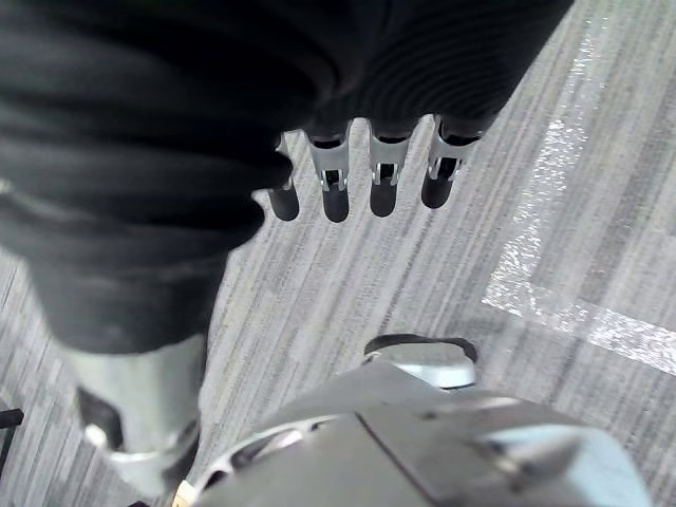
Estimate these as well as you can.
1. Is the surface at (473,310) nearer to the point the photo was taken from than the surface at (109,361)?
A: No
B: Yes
A
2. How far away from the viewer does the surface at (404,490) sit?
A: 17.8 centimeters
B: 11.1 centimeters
B
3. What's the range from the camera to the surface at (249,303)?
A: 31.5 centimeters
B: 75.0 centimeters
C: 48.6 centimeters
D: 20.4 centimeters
B
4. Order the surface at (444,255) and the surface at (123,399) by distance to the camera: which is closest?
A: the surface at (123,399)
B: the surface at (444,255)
A
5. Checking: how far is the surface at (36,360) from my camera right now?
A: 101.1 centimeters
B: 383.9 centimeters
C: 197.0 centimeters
A
